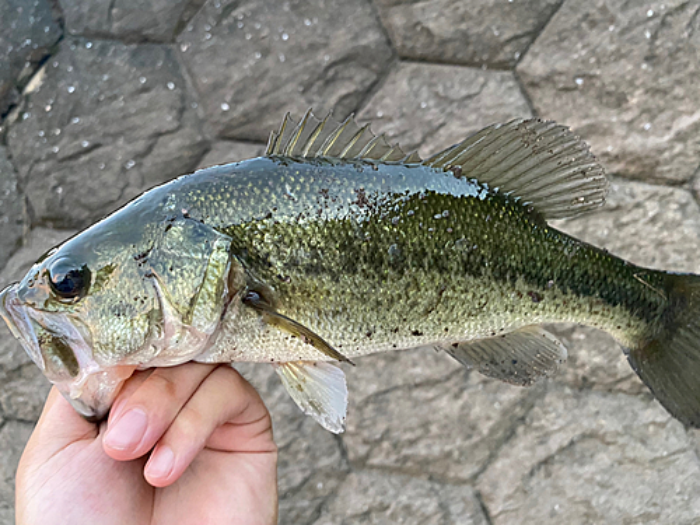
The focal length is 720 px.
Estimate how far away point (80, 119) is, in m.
0.869
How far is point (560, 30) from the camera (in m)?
0.824
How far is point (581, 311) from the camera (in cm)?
50.0
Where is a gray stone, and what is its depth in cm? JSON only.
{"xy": [102, 129], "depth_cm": 86.8}
